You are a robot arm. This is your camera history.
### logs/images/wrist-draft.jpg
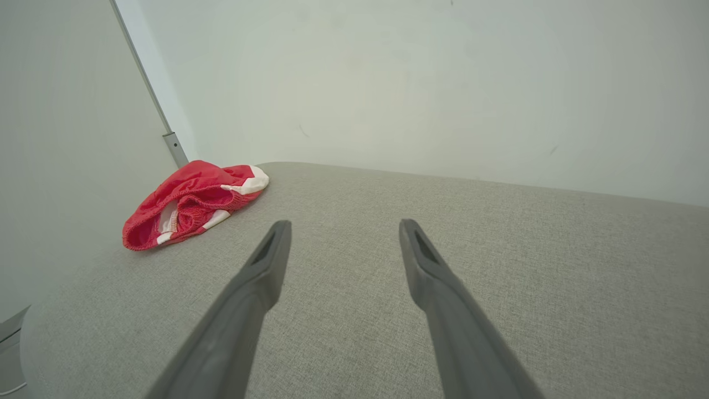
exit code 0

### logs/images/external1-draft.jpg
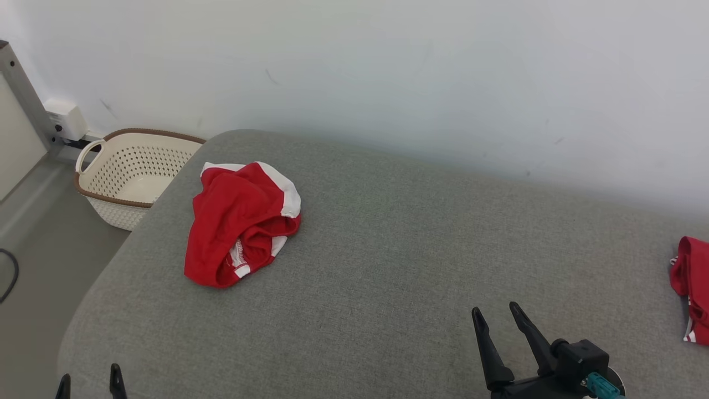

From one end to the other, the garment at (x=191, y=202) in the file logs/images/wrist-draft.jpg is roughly 23 cm.
